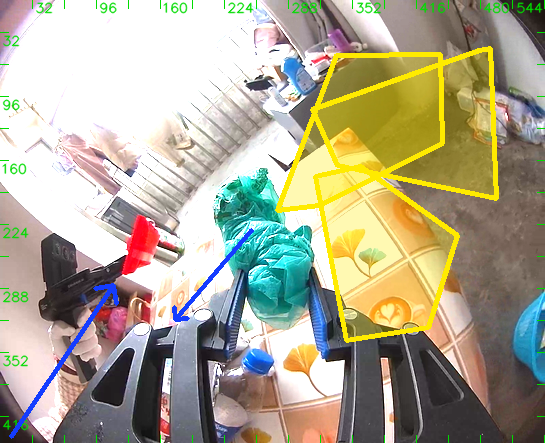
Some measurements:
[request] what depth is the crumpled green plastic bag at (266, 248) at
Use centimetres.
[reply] ~11.3 centimeters
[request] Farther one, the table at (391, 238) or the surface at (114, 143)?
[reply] the surface at (114, 143)
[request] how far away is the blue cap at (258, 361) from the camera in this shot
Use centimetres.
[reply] ~19.0 centimeters
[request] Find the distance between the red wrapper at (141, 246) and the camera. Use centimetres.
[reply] ~22.0 centimeters
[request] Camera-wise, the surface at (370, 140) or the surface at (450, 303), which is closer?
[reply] the surface at (450, 303)
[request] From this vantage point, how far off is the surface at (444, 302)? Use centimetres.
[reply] ~13.4 centimeters
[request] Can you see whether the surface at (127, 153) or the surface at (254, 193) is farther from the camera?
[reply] the surface at (127, 153)
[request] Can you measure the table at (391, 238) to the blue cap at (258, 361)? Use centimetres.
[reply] ~19.3 centimeters
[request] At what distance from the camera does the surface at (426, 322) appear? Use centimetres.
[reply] ~13.3 centimeters
